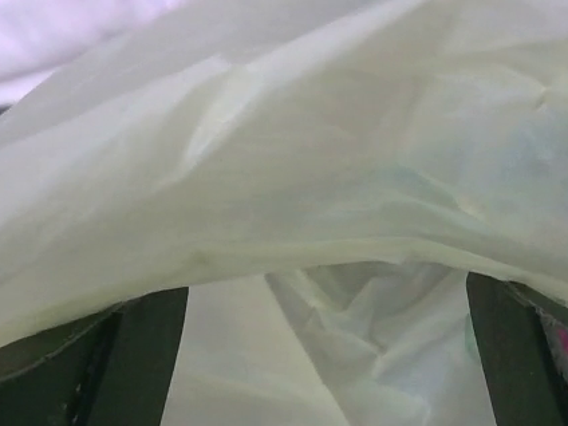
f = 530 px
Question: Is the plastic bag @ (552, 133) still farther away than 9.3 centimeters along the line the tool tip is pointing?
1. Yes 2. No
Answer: 2. No

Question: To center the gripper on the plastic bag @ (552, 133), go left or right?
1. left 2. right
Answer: 2. right

